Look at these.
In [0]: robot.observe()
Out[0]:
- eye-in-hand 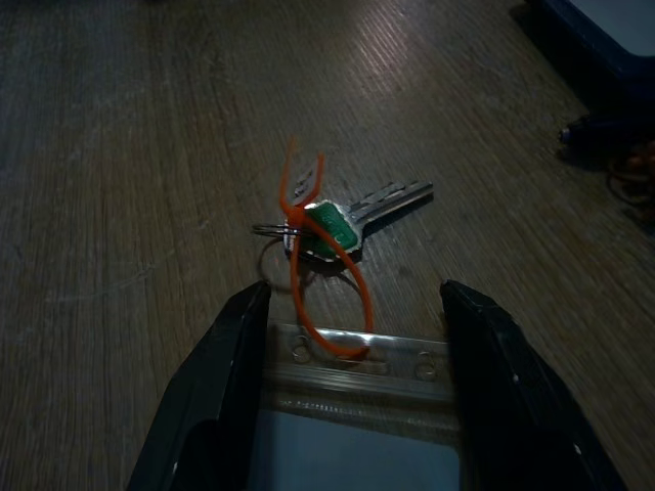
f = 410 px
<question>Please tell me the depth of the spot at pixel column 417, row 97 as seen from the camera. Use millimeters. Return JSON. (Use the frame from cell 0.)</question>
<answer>{"answer_mm": 176}</answer>
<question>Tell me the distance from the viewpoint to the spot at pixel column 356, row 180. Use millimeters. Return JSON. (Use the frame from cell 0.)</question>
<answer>{"answer_mm": 153}</answer>
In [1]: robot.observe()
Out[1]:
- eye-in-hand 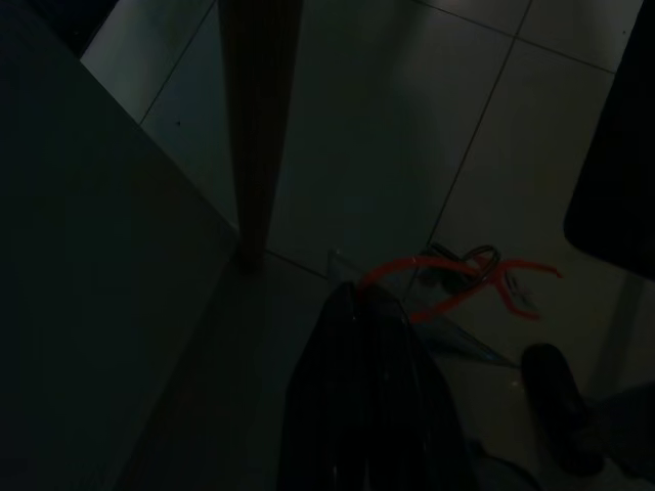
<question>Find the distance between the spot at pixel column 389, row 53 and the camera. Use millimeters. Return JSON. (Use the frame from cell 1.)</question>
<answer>{"answer_mm": 754}</answer>
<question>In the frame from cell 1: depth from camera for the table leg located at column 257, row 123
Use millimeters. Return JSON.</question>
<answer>{"answer_mm": 304}</answer>
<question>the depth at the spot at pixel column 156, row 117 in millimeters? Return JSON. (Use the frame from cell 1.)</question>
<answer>{"answer_mm": 740}</answer>
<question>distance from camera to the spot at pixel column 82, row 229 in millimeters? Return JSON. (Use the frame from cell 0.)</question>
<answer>{"answer_mm": 151}</answer>
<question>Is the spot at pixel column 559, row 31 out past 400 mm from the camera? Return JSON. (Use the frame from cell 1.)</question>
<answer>{"answer": true}</answer>
